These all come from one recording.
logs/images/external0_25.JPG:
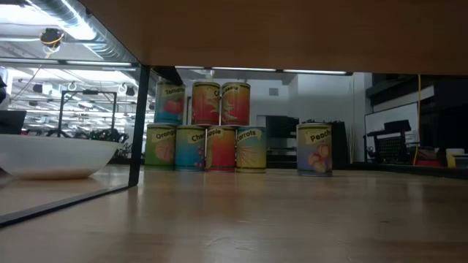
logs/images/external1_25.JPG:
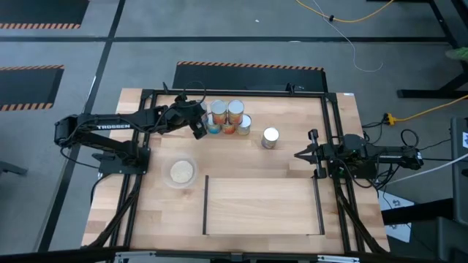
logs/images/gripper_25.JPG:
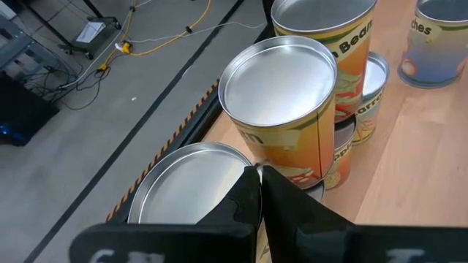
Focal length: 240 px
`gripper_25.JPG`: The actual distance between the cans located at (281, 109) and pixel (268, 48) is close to 4.8 cm.
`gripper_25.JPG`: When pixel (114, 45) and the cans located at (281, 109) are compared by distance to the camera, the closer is the cans located at (281, 109).
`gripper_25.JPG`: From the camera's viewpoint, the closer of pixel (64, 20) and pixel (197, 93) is pixel (197, 93).
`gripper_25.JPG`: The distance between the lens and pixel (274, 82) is 13.3 cm.
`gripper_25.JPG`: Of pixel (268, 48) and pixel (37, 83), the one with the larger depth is pixel (37, 83).
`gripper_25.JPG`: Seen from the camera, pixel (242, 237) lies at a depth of 3.5 cm.
